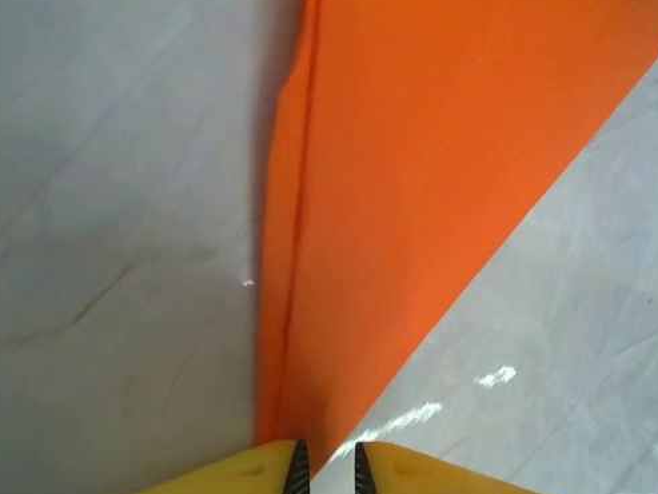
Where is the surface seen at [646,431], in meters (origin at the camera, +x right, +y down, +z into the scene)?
(0.118, 0.069, 0.191)

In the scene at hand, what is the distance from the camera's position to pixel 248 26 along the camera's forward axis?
0.222 feet

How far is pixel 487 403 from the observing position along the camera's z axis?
0.404ft

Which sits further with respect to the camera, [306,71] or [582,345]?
[582,345]

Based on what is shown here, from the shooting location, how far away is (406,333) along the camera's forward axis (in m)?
0.100

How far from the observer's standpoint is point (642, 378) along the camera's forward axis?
0.174m

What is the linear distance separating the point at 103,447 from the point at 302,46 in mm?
61

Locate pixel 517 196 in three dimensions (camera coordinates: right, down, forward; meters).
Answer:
(0.039, -0.010, 0.108)

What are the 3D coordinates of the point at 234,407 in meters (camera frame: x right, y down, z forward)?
(-0.015, 0.025, 0.081)

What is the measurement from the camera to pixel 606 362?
6.10 inches

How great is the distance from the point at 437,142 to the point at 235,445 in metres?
0.061

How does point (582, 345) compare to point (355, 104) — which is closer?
point (355, 104)

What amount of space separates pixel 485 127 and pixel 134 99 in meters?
0.063

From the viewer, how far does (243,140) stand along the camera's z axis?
71 mm

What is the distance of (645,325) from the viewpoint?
0.538ft

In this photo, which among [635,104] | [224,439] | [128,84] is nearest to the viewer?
[128,84]

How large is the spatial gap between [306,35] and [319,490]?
0.079 m

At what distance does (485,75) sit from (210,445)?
7.8cm

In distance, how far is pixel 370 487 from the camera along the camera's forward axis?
7.4 cm

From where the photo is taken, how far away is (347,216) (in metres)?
0.084

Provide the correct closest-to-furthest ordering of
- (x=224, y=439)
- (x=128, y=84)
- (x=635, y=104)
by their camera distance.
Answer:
(x=128, y=84) → (x=224, y=439) → (x=635, y=104)

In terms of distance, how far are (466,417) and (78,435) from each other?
8.4 centimetres

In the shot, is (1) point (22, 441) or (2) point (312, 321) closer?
(1) point (22, 441)
